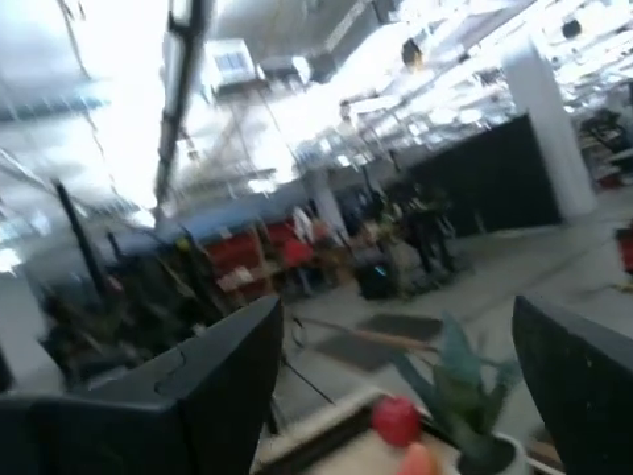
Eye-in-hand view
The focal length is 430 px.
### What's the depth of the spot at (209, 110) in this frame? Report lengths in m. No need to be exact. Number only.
4.99

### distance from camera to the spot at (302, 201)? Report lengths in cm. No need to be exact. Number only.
573

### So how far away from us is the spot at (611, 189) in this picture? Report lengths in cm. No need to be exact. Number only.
499

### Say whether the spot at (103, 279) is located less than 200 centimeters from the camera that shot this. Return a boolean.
true

